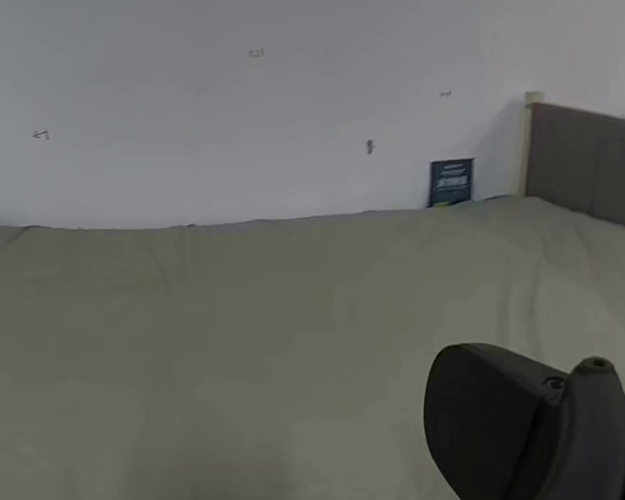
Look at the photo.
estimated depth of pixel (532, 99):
126.9 cm
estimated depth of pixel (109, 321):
61.0 cm
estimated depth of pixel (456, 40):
118.2 cm
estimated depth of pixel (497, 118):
134.3 cm
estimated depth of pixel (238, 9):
97.1 cm
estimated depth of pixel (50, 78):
90.8 cm
